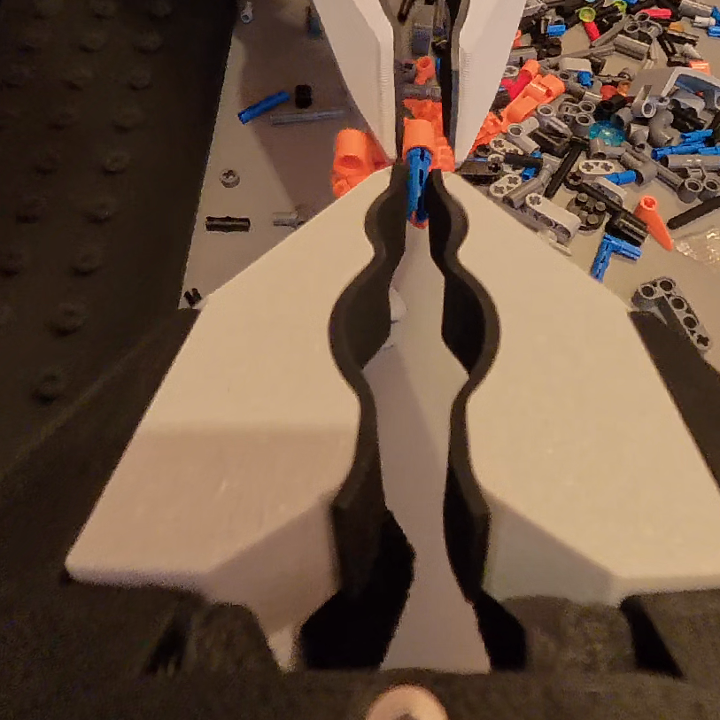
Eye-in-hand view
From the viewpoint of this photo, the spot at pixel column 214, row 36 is 30.1 cm away.
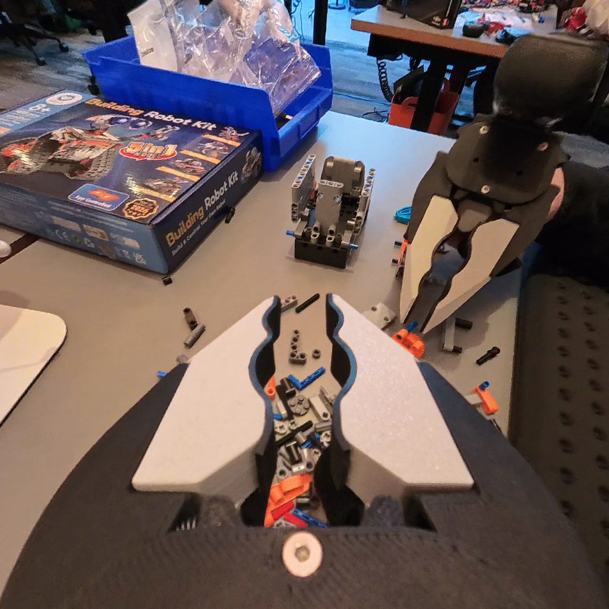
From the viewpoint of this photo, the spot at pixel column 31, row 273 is 32.9 cm away.
